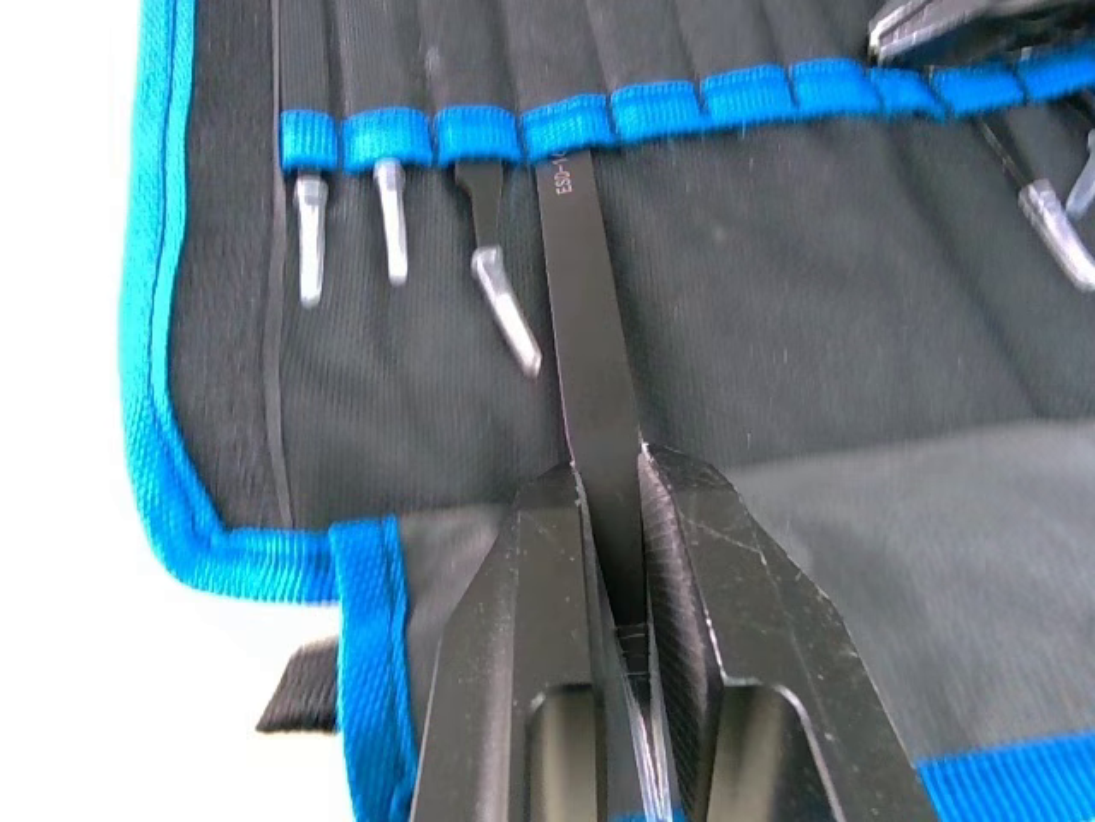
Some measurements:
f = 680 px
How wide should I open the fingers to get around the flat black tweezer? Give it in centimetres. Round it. 1
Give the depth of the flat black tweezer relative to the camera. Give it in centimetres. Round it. 10
